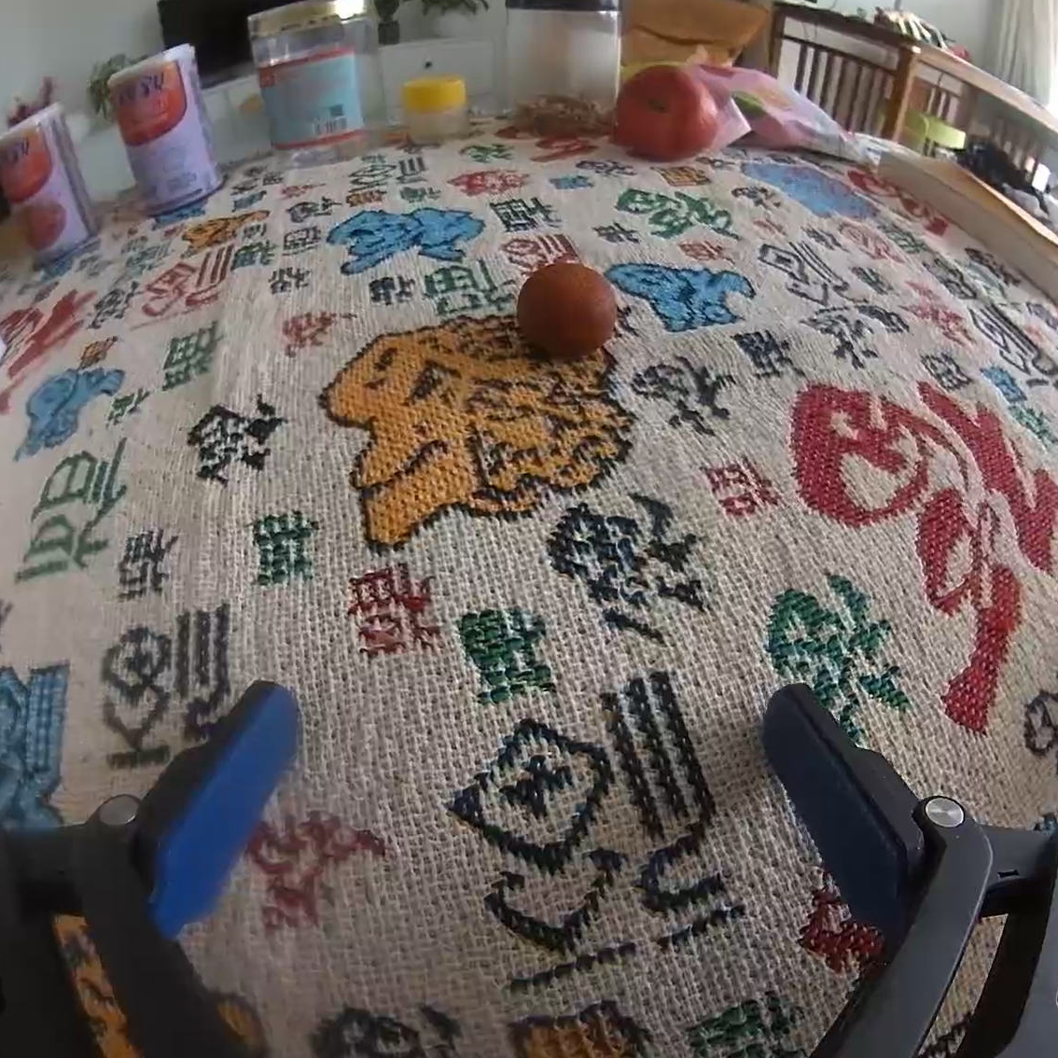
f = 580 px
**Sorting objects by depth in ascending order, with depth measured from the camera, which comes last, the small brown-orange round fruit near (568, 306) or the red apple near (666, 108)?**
the red apple

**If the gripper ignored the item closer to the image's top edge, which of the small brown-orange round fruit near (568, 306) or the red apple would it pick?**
the small brown-orange round fruit

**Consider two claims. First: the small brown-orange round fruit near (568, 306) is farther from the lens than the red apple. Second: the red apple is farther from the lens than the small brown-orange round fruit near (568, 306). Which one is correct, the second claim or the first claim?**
the second claim

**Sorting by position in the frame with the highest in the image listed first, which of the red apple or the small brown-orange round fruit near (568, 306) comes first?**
the red apple

